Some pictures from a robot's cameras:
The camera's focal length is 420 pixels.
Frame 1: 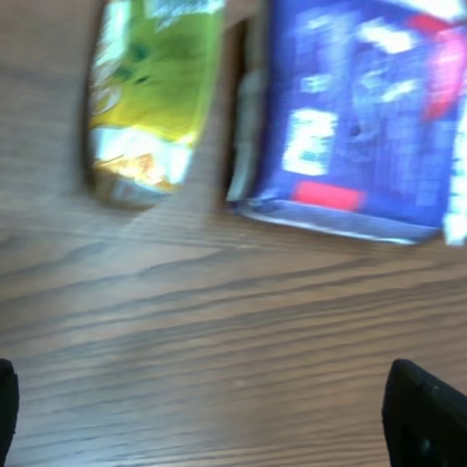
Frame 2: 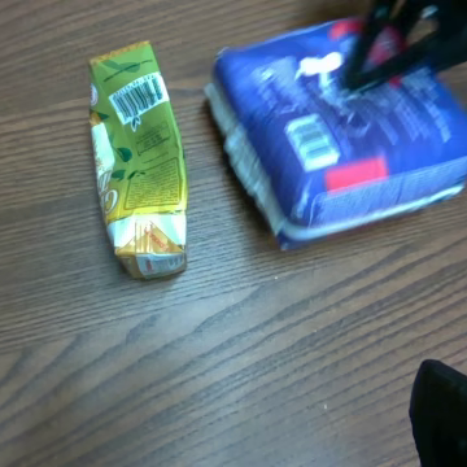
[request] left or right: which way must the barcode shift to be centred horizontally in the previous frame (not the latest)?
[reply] left
